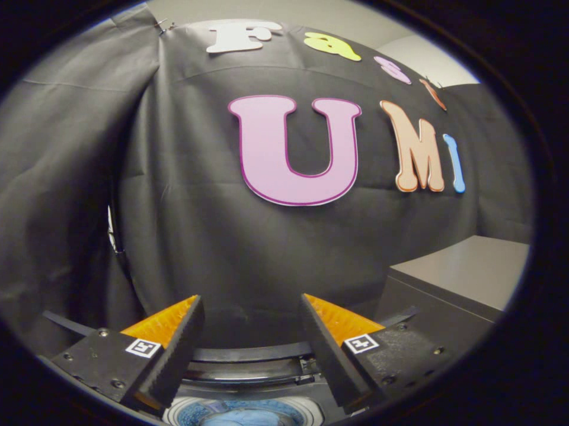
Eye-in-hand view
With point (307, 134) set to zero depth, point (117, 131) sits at -15.3 centimeters.
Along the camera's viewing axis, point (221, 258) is 35.8 centimeters out.
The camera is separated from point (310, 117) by 37.6 centimeters.
